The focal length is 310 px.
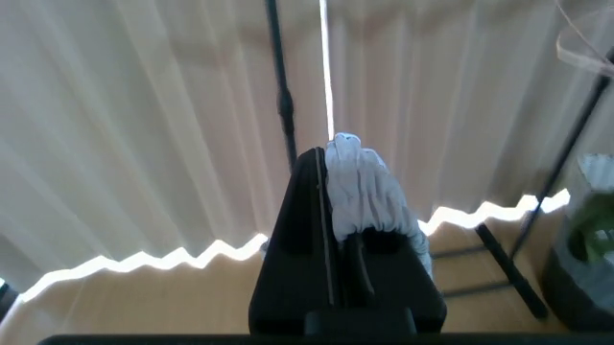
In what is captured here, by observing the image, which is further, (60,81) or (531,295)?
(531,295)

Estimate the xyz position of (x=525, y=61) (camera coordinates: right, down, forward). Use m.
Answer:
(0.631, -0.311, 0.885)

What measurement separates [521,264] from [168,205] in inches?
50.65

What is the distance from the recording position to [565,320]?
975 millimetres

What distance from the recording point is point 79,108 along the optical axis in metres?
0.834

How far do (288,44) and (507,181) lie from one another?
0.985 m

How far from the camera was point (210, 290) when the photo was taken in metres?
1.195

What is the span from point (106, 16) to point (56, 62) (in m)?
0.179

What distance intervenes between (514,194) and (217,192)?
1165 millimetres

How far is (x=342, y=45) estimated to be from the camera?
789mm

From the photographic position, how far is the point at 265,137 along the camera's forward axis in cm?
93.9

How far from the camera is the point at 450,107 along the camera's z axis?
94.3 centimetres

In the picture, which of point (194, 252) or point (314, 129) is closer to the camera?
point (314, 129)

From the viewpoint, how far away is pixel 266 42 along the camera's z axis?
0.792 m

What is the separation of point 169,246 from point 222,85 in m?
0.733

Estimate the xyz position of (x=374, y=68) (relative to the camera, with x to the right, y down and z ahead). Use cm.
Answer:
(19.4, -28.3, 86.3)

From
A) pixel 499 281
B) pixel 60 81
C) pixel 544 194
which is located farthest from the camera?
pixel 499 281

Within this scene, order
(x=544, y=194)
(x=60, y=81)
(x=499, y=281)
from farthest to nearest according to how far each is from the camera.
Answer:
(x=499, y=281), (x=544, y=194), (x=60, y=81)

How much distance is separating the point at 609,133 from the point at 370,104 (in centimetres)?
90.7

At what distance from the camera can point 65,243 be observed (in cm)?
117.7

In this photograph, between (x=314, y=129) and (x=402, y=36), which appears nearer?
(x=402, y=36)

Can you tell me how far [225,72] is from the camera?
825 millimetres

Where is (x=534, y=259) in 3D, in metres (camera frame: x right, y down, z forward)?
(0.846, 0.326, 1.134)
